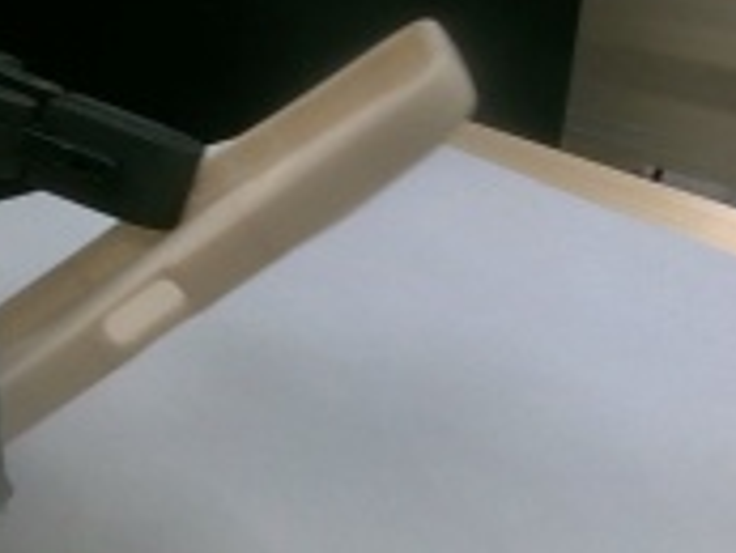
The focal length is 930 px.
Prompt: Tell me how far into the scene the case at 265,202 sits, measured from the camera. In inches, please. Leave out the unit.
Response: 8.8

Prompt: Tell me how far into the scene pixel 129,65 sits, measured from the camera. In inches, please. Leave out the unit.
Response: 57.8

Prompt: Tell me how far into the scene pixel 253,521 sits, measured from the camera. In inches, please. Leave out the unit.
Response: 11.9

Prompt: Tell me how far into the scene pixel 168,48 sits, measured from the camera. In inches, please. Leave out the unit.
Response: 59.2

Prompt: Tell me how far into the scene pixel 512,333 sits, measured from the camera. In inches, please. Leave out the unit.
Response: 15.9

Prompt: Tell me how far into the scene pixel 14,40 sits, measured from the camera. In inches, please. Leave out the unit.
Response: 51.8

